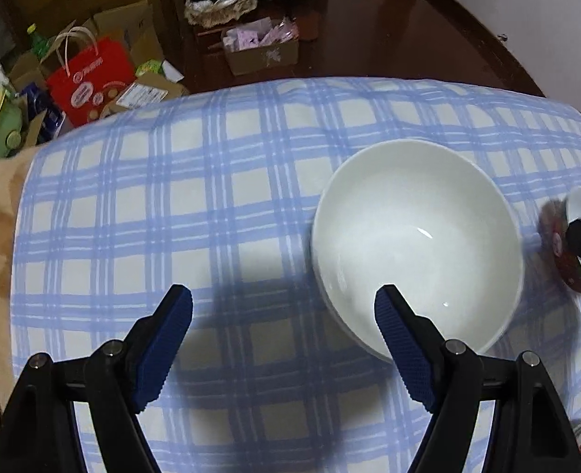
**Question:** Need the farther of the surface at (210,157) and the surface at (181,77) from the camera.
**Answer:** surface at (181,77)

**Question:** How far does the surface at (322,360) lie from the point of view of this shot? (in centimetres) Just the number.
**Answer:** 17.4

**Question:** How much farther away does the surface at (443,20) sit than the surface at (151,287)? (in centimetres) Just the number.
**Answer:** 96.0

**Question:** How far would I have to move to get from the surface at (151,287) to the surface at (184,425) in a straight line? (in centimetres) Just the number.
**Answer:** 10.2

